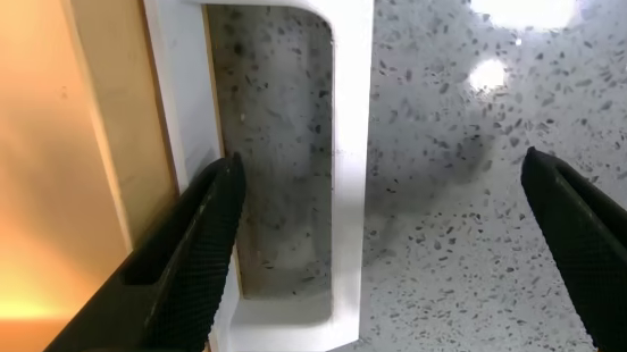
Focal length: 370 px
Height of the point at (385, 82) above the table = 0 mm
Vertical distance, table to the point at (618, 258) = 79 mm
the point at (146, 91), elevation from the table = 47 mm
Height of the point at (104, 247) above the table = 24 mm
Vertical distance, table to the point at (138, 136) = 54 mm
